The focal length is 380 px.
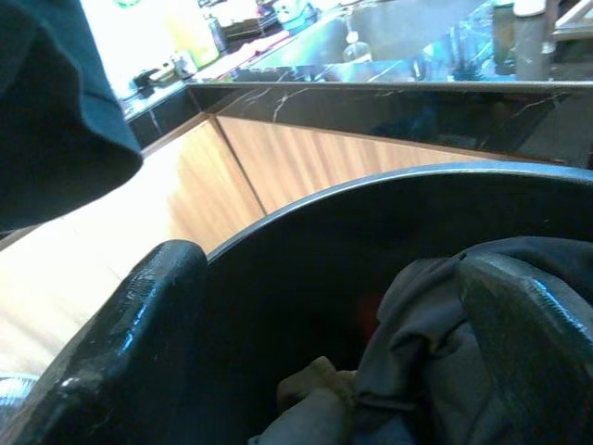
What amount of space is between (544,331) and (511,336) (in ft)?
0.036

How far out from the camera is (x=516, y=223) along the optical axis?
0.203 metres

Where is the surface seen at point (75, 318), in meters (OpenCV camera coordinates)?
(-0.643, 0.277, 1.086)

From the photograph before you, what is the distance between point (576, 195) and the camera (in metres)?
0.172

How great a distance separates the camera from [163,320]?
2.78 inches

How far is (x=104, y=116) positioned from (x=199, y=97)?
3.301ft

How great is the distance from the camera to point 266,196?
1178 mm

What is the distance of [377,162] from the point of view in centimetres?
68.3

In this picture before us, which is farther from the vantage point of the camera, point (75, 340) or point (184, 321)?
point (184, 321)

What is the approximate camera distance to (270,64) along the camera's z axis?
969 millimetres

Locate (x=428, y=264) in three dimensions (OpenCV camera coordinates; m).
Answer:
(0.087, 0.027, 0.245)

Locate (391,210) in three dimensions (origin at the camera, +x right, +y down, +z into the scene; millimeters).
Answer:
(60, -8, 236)

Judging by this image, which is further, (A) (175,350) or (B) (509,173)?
(B) (509,173)

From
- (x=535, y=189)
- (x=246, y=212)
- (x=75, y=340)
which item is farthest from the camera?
(x=246, y=212)

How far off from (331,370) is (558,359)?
230mm

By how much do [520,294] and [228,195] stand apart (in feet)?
3.999

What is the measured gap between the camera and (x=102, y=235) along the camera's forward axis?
1073mm

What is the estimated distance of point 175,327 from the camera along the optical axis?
77 mm

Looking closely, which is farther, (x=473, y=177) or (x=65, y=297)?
(x=65, y=297)

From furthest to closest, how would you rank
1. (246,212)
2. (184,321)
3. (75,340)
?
1. (246,212)
2. (184,321)
3. (75,340)

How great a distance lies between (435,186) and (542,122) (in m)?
0.280

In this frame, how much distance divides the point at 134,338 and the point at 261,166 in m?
1.023

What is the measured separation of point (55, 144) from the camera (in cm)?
16.1
